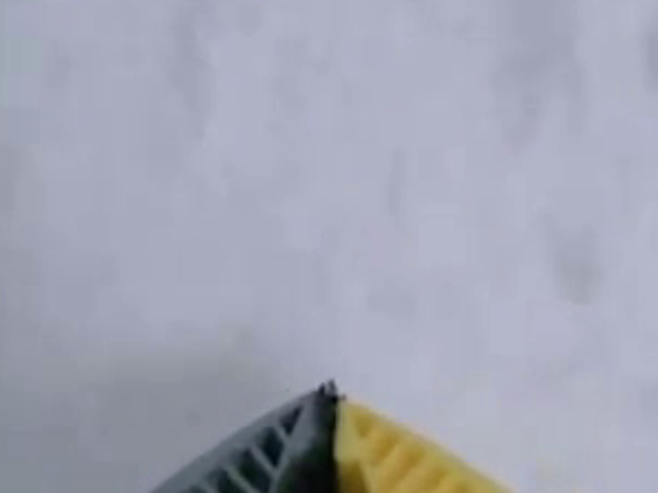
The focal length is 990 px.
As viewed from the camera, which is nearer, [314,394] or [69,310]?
[314,394]

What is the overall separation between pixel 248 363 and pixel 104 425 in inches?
0.88

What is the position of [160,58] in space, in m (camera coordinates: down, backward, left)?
(-0.028, -0.150, 0.025)

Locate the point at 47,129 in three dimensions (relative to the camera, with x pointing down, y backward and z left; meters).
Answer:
(-0.017, -0.152, 0.042)

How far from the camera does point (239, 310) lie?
141 mm

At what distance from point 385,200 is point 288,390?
0.03 m

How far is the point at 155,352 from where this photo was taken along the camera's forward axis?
143 millimetres

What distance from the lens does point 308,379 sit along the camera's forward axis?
0.452ft

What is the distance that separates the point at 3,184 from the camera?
152mm

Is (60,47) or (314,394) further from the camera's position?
(60,47)

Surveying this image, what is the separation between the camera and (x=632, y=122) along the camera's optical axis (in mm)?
134

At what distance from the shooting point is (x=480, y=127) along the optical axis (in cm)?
13.8

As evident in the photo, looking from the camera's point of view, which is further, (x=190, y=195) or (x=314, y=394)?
(x=190, y=195)

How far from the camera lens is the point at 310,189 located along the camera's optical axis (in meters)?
0.14

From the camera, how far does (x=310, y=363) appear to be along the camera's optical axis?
138mm

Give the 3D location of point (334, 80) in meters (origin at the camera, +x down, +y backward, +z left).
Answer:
(-0.024, -0.144, -0.001)

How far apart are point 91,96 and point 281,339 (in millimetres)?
47

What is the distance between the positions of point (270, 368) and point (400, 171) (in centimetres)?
3.3

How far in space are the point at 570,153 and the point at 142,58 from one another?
0.06m

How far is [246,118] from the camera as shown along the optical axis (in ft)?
0.48

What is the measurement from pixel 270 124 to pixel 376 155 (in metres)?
0.02
